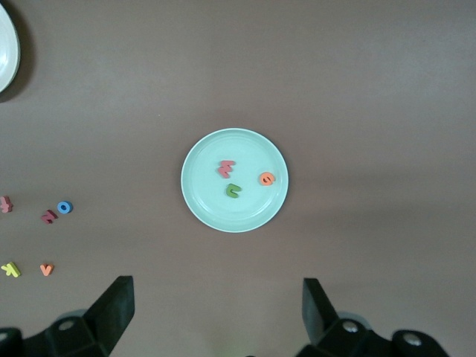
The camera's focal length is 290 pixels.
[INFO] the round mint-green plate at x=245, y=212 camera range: 57.0 cm
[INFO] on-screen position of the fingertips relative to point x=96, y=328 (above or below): above
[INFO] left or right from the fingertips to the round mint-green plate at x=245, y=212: right
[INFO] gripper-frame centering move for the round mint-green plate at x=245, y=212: 2.6 cm to the right, 5.2 cm down
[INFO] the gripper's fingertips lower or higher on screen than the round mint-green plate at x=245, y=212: lower
